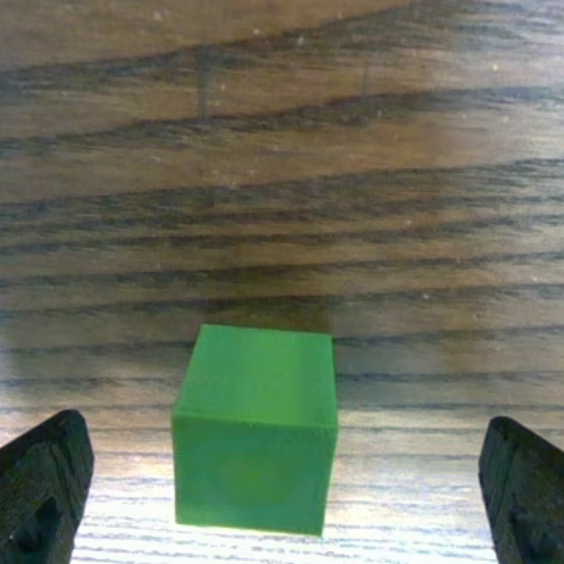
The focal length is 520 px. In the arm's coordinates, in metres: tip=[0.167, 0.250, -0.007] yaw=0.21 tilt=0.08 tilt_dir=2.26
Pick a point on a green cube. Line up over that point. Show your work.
Green cube: at (254, 429)
Going straight down, the gripper lands at: (283, 443)
Gap right in the image: about -0.004 m
Gap up in the image: about 0.016 m
Image right, in the arm's axes = (cos(yaw), sin(yaw)) = (cos(0.21), sin(0.21)) = (0.978, 0.208)
Image up, in the arm's axes = (-sin(yaw), cos(yaw)) = (-0.208, 0.978)
Move = gap right * image right + gap up * image up = -0.004 * (0.978, 0.208) + 0.016 * (-0.208, 0.978) = (-0.007, 0.015) m
New position = tip + move = (0.167, 0.250) + (-0.007, 0.015) = (0.160, 0.265) m
Length of the move = sqrt((-0.007)^2 + 0.015^2) = 0.017 m
Already lined up (within 0.02 m)? 0.017 < 0.02, so yes
